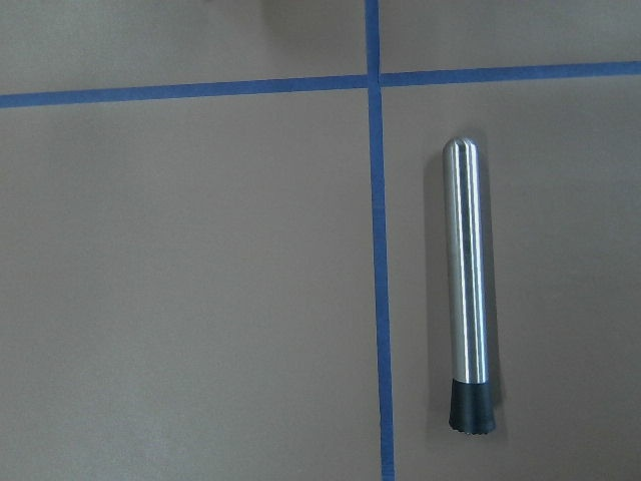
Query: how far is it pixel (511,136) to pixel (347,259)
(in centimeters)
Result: about 15.0 centimeters
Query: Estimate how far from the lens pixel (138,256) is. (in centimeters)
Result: about 35.8 centimeters
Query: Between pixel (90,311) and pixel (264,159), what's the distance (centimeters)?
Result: about 17.9 centimeters
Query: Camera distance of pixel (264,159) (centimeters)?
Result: about 35.1 centimeters
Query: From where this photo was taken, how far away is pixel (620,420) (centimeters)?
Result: about 34.6 centimeters
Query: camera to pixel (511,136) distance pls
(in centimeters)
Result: about 34.2 centimeters
